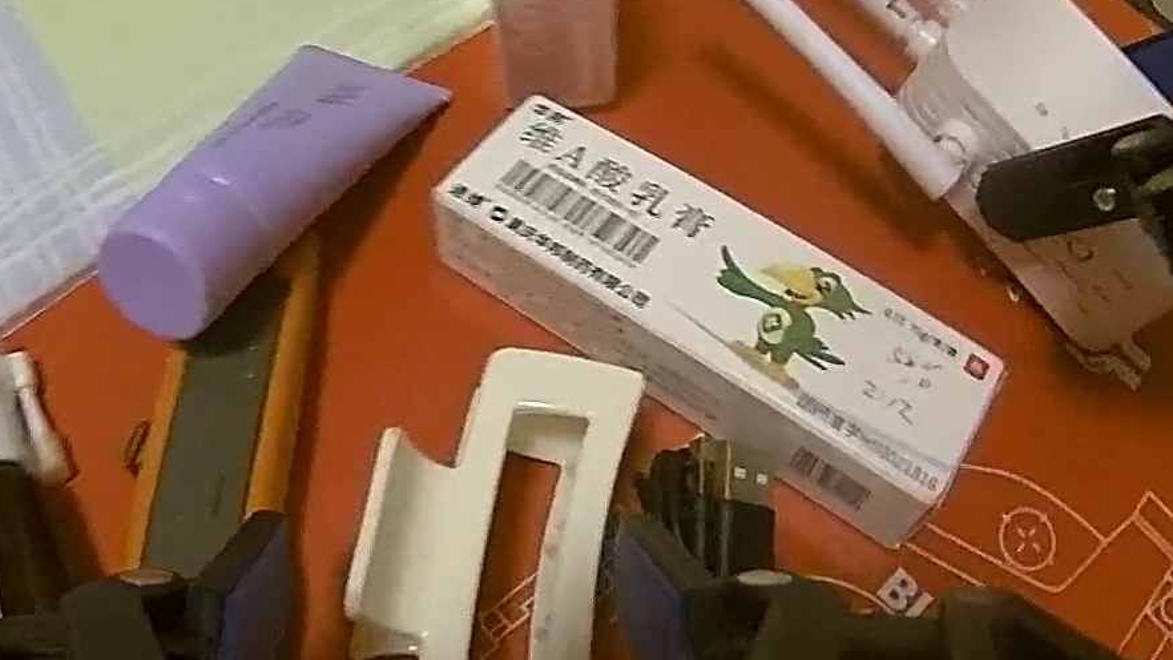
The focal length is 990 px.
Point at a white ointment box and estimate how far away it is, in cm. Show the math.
Position in the image: (709, 301)
Opposite edges: (657, 397), (766, 217)
Size in pixels = sqrt((766 - 657)**2 + (397 - 217)**2) = 210 px
Real size ~ 4.5 cm
Depth = focal length * real size / size in pixels = 990 * 4.5 / 210 = 21.2 cm
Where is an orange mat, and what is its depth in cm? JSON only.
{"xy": [1148, 514], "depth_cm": 18.6}
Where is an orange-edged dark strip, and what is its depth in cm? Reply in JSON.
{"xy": [224, 434], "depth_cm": 19.6}
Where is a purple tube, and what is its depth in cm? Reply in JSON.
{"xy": [257, 194], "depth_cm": 20.2}
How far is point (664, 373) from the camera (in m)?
0.204
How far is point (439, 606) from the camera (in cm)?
16.5
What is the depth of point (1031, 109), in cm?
19.3
